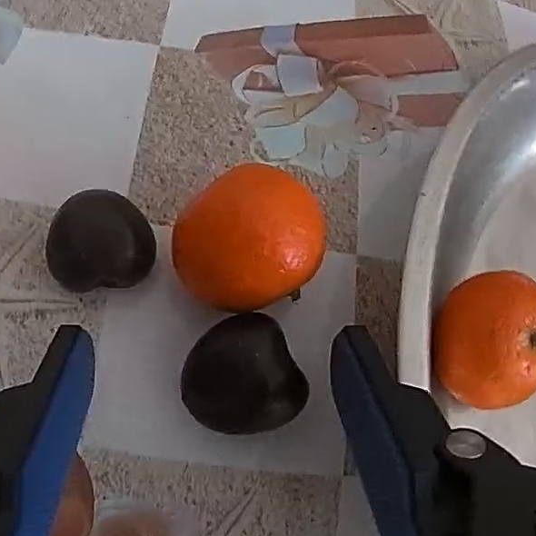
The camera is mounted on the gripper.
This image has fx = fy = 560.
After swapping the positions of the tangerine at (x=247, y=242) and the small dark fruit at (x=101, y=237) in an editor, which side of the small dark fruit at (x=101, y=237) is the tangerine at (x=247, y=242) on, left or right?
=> left
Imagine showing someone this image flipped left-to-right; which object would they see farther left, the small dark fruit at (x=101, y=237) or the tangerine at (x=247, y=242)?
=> the tangerine
